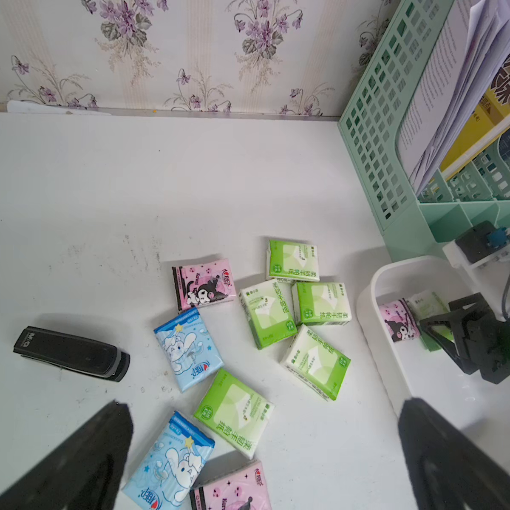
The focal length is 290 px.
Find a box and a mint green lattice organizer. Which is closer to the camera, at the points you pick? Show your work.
Box: pixel (319, 300), depth ≈ 38.8 cm
Mint green lattice organizer: pixel (409, 229), depth ≈ 44.2 cm
Comparison: 38.8 < 44.2
Closer to the camera: box
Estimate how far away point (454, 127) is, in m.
0.338
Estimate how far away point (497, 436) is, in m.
0.371
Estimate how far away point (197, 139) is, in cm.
50.2
